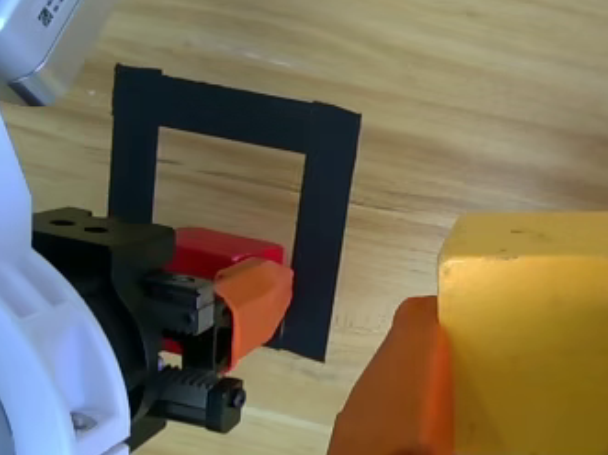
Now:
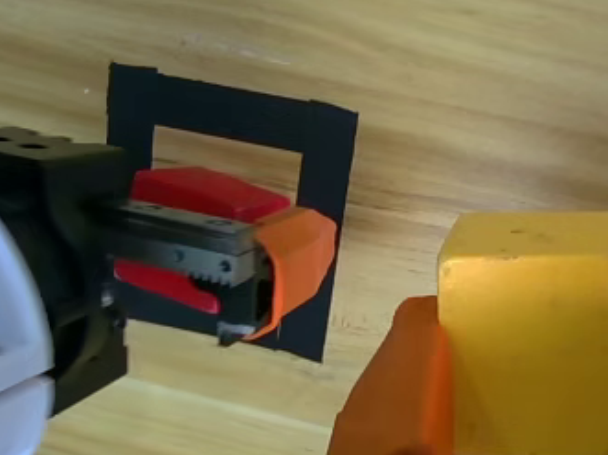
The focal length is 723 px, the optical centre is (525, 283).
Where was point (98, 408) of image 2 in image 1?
hidden
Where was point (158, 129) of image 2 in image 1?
[163, 130]
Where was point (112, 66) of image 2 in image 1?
[118, 68]
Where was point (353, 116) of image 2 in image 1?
[356, 117]
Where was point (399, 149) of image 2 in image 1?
[401, 150]
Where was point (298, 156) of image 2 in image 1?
[301, 157]
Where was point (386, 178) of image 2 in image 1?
[388, 179]
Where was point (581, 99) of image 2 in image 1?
[582, 101]
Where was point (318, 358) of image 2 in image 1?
[321, 358]
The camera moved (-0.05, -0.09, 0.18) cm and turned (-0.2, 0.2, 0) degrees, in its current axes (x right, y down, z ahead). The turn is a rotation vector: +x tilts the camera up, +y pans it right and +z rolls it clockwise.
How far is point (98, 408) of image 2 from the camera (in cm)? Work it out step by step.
Same point in image 1: hidden, so can't triangulate
Estimated depth ≈ 31.2 cm
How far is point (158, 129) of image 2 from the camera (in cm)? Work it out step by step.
Same point in image 1: (163, 130)
Lens distortion: small
Without the rotation = (163, 130) rotated by (0.2, -0.2, 0) degrees = (160, 127)
Parallax in x = 160 - 158 = 2 px, too small to triangulate
Estimated depth ≈ 28.3 cm
